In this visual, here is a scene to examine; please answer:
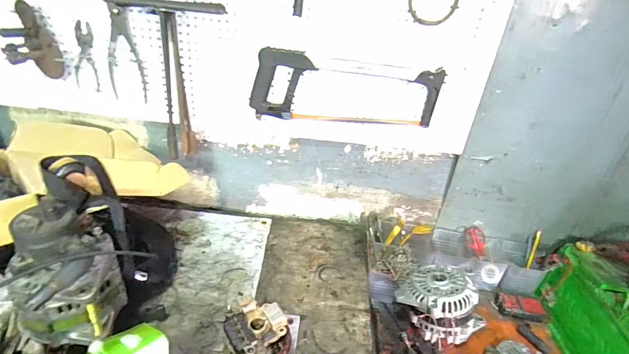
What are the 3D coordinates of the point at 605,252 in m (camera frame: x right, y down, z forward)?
(0.705, 0.183, 0.873)

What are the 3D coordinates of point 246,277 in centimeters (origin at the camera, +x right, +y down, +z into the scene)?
(-14.8, 21.8, 78.1)

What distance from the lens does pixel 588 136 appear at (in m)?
0.819

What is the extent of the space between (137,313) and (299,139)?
506 millimetres

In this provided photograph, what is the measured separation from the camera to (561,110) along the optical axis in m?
0.796

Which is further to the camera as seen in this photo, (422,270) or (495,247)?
(495,247)

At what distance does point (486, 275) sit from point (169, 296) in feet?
2.475

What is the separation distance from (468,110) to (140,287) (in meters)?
0.756

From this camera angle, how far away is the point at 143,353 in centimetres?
43.3

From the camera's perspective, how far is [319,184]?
95.5 centimetres

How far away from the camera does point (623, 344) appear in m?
0.721

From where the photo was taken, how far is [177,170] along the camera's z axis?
72.2cm

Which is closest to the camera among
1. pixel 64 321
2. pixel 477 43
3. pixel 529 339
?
pixel 64 321

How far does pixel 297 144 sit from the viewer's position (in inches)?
35.67

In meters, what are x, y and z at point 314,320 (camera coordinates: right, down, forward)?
(-0.001, 0.282, 0.707)

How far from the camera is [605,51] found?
72.7cm

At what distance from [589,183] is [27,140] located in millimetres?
1277

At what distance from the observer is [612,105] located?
782 mm

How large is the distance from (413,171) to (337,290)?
1.187 ft

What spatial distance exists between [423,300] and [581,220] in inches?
21.85

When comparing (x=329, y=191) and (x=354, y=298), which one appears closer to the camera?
(x=354, y=298)

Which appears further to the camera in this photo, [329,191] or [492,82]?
[329,191]

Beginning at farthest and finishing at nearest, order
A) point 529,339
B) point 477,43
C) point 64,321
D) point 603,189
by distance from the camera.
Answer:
point 603,189 → point 529,339 → point 477,43 → point 64,321
